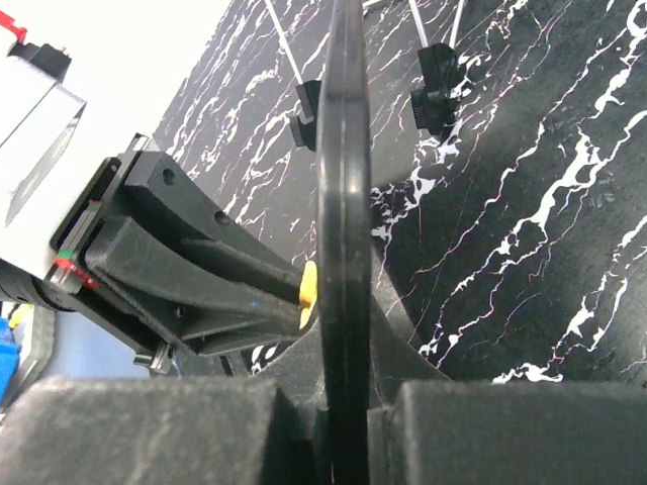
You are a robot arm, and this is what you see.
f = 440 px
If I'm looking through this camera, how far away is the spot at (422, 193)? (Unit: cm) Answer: 34.1 centimetres
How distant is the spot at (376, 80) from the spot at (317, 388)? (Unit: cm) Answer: 39.7 centimetres
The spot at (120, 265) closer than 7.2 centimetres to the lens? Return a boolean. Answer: false
